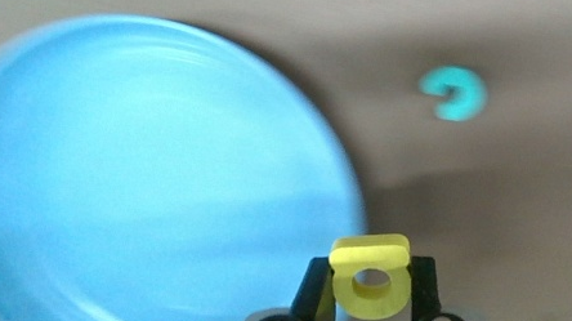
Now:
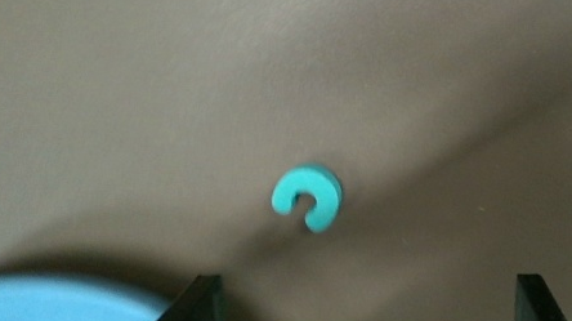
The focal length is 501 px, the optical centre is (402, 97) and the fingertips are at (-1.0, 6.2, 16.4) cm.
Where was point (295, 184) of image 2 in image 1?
[452, 78]
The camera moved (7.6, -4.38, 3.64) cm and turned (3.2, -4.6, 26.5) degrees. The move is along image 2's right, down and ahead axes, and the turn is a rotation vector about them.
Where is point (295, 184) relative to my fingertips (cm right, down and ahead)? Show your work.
In image 1: (452, 78)
Lens distortion: small
Corrected for the turn = (452, 78) rotated by (-3.2, 4.6, -26.5) degrees = (484, 75)
Disparity in x = 484 - 295 = 189 px
Pixels from centre = 484 - 402 = 82 px
Depth = (focal length * move right - pixels from centre * move ahead) / disparity = (501 * 7.6 - 82 * 3.64) / 189 = (3807.6 - 298.48) / 189 = 3509.12 / 189 = 18.6 cm
Right of the camera = (x - centre x) * depth / focal length = (295 - 402) * 18.6 / 501 = -4.0 cm
Down from the camera = (y - centre y) * depth / focal length = (184 - 97) * 18.6 / 501 = 3.2 cm
From the fingertips = (right, down, depth) - fingertips = (-4.0, 3.2, 18.6) - (-1.0, 6.2, 16.4) = (-3.0, -3.0, 2.2) cm
If I closed now, would that point be between the fingertips? no
